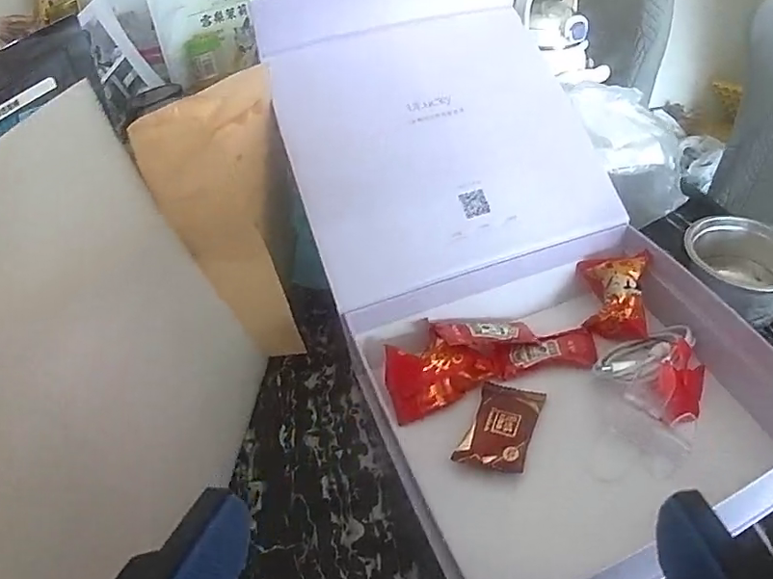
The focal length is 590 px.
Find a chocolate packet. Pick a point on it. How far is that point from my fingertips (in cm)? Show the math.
Where the fingertips would meet: pixel (454, 479), depth ≈ 13.1 cm
Chocolate packet: pixel (499, 438), depth ≈ 34.8 cm
Ahead = object depth - fingertip depth = 34.8 - 13.1 = 21.7 cm
Right of the fingertips ≈ 2.7 cm
Down from the fingertips ≈ 3.3 cm
Distance = sqrt(ahead^2 + right^2 + down^2) = sqrt(21.7^2 + 2.7^2 + 3.3^2) = 22.1 cm
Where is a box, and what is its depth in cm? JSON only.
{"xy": [451, 177], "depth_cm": 41.0}
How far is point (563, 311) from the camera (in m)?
0.441
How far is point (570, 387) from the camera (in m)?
0.385
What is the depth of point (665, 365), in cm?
34.1
